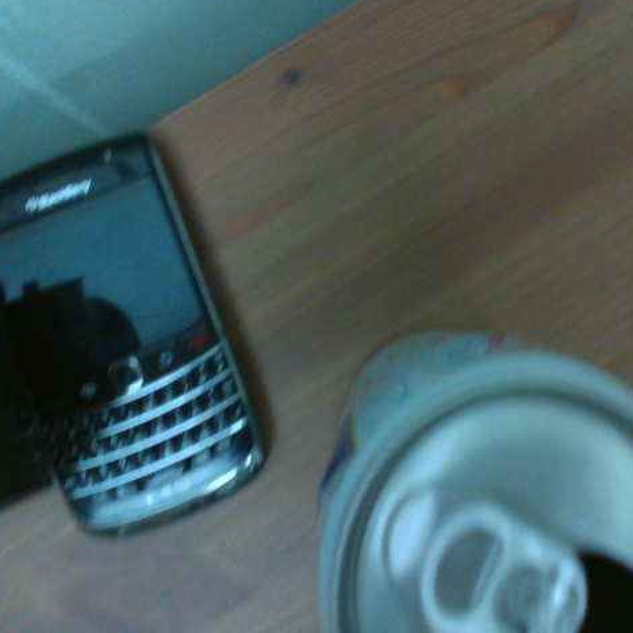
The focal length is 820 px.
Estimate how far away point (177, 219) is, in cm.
24.2
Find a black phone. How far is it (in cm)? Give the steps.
Position in the image: (129, 368)
Endpoints: (53, 159), (179, 511)
Span in pixels = sqrt((179 - 53)**2 + (511 - 159)**2) = 374 px
Physical span ~ 10.8 cm
Depth = focal length * physical span / span in pixels = 820 * 10.8 / 374 = 23.7 cm
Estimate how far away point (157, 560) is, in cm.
24.7
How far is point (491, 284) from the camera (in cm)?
25.3
